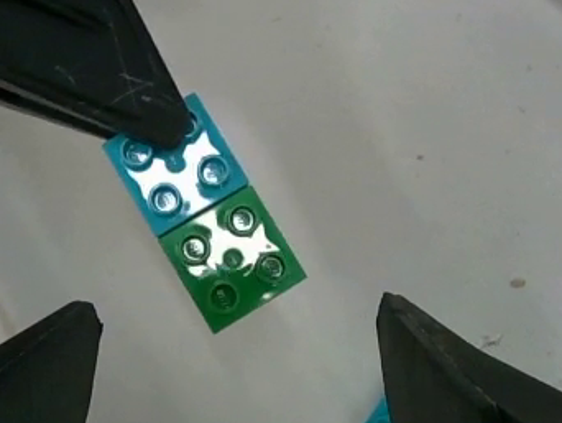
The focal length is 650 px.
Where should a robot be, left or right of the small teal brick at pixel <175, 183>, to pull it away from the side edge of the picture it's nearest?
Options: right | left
right

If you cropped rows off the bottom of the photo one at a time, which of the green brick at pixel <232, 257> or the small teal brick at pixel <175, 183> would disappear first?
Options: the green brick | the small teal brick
the green brick

